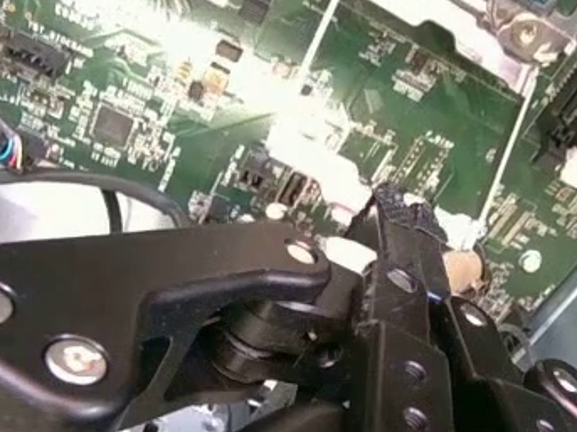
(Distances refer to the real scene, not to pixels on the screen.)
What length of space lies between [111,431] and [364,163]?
15.8cm

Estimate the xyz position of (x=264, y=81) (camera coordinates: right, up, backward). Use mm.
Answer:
(-7, 40, -207)

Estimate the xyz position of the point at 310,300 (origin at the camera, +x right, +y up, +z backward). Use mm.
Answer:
(4, -14, -114)

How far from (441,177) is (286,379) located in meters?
0.125

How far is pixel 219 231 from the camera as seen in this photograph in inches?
4.35

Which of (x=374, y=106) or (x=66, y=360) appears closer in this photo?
(x=66, y=360)

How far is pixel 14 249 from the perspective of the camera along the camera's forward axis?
3.24 inches

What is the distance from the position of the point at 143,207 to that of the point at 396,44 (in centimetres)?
10.8

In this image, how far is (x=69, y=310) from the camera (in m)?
0.077

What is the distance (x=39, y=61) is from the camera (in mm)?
210

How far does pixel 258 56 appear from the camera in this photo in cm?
20.4

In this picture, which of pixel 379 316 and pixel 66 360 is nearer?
pixel 66 360

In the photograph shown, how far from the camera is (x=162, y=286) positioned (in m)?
0.089

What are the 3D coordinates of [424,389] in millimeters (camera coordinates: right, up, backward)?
(18, -23, -87)

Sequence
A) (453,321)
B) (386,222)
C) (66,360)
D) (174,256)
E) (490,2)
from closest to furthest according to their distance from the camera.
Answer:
(66,360) < (174,256) < (453,321) < (386,222) < (490,2)

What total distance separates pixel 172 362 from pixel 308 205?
13.2 cm

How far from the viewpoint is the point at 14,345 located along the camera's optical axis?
69mm

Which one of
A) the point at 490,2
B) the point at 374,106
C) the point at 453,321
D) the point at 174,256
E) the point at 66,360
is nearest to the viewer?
the point at 66,360

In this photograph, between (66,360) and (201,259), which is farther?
(201,259)

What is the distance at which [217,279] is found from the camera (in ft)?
0.320

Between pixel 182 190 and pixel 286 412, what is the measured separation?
154 millimetres

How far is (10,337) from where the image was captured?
0.070 meters
